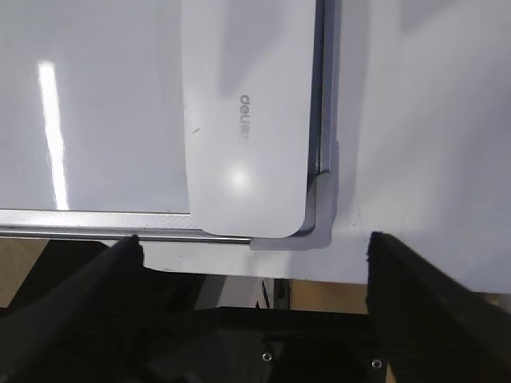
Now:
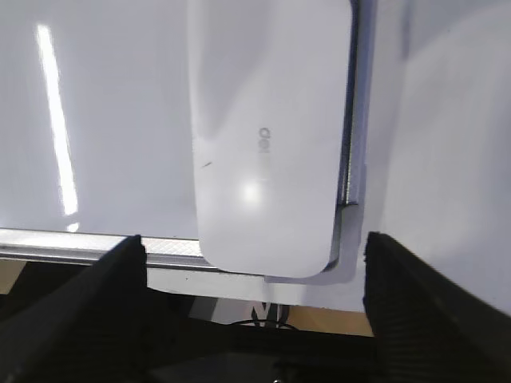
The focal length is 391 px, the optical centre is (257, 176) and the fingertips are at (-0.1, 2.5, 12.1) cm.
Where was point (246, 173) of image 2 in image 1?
[230, 142]
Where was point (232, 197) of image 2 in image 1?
[218, 165]
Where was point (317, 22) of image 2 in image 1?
out of view
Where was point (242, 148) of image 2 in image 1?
[226, 116]
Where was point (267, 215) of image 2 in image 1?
[249, 182]
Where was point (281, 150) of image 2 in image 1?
[259, 115]
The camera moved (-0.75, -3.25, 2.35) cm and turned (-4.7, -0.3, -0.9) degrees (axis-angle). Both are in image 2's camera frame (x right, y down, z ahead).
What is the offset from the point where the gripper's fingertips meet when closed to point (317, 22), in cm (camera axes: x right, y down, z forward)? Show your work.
In image 1: out of view, so can't triangulate
Estimated depth ~ 14.4 cm
Right of the camera = (x - centre x) * depth / focal length = (317 - 257) * 14.4 / 391 = 2.2 cm
Down from the camera = (y - centre y) * depth / focal length = (22 - 176) * 14.4 / 391 = -5.7 cm
From the fingertips = (right, down, depth) - fingertips = (2.2, -5.7, 14.4) - (-0.1, 2.5, 12.1) = (2.3, -8.2, 2.3) cm
Between the fingers? no
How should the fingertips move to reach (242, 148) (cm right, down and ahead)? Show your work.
In image 1: (226, 116)
Lens distortion: small
Without the rotation = (226, 116) rotated by (4.7, 0.3, 0.9) degrees = (229, 82)
Shift in y = 82 - 148 = -66 px
Pixels from centre = 82 - 176 = -94 px
Depth = (focal length * move down - pixels from centre * move ahead) / shift = (391 * (-3.25) - (-94) * 2.35) / (-66) = (-1270.75 - (-220.9)) / (-66) = -1049.85 / (-66) = 15.9 cm
Right of the camera = (x - centre x) * depth / focal length = (242 - 257) * 15.9 / 391 = -0.6 cm
Down from the camera = (y - centre y) * depth / focal length = (148 - 176) * 15.9 / 391 = -1.1 cm
From the fingertips = (right, down, depth) - fingertips = (-0.6, -1.1, 15.9) - (-0.1, 2.5, 12.1) = (-0.5, -3.6, 3.8) cm
Between the fingers? no
